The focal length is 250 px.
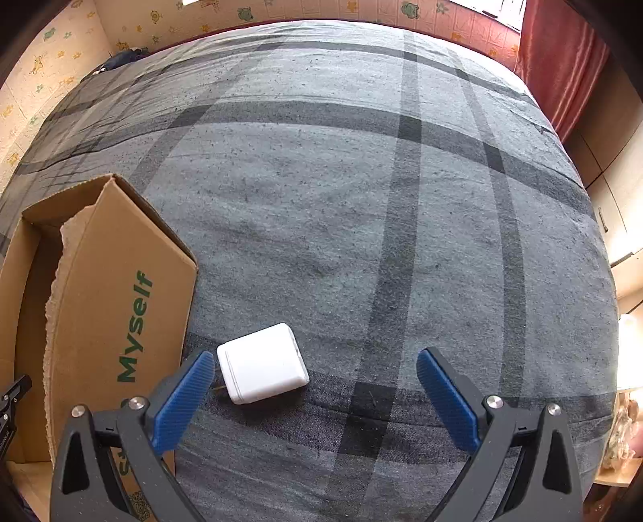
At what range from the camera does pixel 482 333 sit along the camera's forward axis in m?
0.16

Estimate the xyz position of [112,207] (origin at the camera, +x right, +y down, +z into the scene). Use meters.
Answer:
(-0.102, -0.035, 0.088)

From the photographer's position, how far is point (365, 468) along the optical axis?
0.430 ft

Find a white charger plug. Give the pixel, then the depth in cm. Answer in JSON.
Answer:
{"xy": [263, 363], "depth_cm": 14.2}

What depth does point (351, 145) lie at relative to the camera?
0.23 metres

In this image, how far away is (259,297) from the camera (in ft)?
0.59

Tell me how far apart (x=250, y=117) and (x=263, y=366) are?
0.29 meters

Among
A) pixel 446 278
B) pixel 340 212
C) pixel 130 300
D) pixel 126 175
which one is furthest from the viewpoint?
pixel 126 175

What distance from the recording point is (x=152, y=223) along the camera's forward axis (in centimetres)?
12.5

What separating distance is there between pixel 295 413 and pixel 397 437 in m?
0.07

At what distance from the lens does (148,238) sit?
12.1 cm

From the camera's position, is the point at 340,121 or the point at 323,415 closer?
the point at 323,415

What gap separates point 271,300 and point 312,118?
22.3cm

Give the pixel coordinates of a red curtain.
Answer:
[563,60]

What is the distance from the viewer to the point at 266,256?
190mm

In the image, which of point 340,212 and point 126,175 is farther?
point 126,175

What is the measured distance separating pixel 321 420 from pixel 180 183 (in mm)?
260

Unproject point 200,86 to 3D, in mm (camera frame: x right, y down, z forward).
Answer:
(-218, -358, 317)

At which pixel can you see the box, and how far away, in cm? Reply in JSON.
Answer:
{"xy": [121, 281], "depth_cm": 10.1}

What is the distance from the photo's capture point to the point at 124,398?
0.10m
